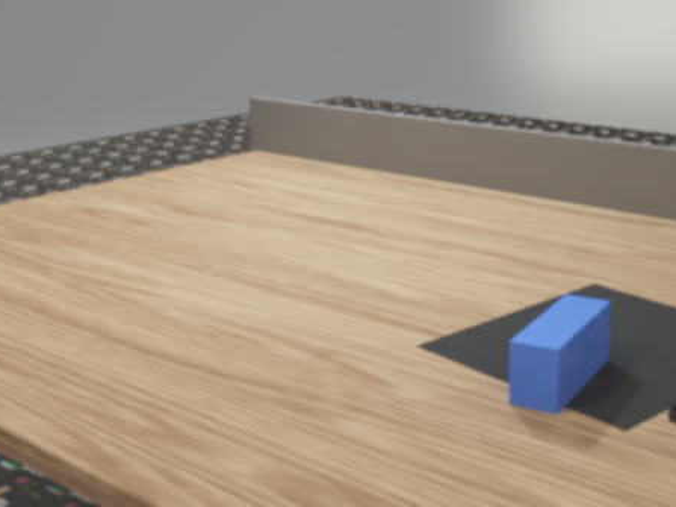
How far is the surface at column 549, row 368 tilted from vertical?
0 deg
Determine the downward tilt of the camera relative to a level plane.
17 deg
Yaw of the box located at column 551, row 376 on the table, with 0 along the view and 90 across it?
34 deg
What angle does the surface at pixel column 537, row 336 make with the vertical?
89 deg
